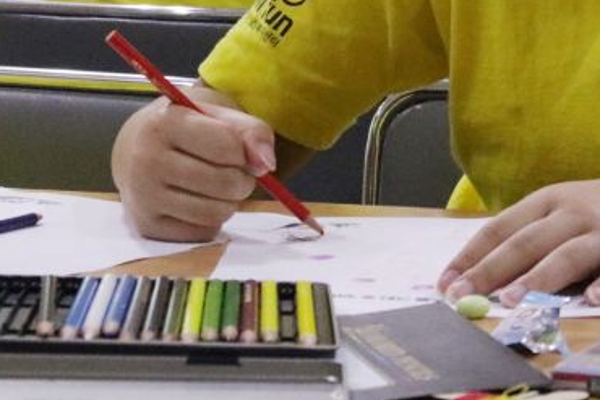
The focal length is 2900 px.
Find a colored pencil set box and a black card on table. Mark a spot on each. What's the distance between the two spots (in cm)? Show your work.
Colored pencil set box: at (80, 316), depth ~ 117.1 cm
Black card on table: at (424, 357), depth ~ 119.2 cm
Gap in the image plane ~ 13.9 cm
Depth gap = 119.2 - 117.1 = 2.1 cm
Straight-line distance = sqrt(gap in the image plane**2 + depth gap**2) = sqrt(13.9**2 + 2.1**2) = 14.1 cm
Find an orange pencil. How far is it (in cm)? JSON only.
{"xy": [193, 106], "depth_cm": 148.8}
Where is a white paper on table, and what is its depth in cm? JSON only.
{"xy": [367, 259], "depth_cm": 139.4}
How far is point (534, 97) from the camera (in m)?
1.586
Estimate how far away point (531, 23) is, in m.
1.596
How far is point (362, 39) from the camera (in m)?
1.609
